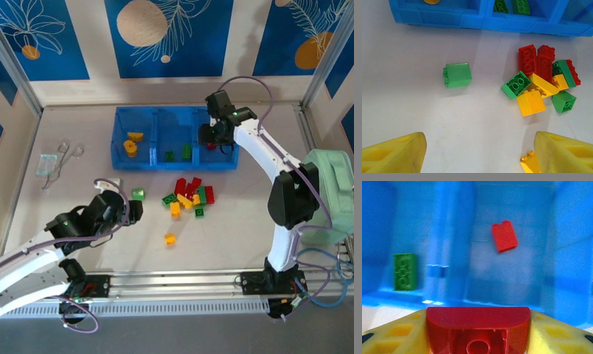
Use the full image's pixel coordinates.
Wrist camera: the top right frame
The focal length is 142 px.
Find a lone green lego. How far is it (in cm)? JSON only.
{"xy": [457, 74], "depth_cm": 23.1}
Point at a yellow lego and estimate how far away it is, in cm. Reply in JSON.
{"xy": [530, 164], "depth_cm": 22.8}
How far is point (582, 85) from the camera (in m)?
0.338
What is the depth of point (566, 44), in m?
0.371
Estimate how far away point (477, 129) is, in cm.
24.1
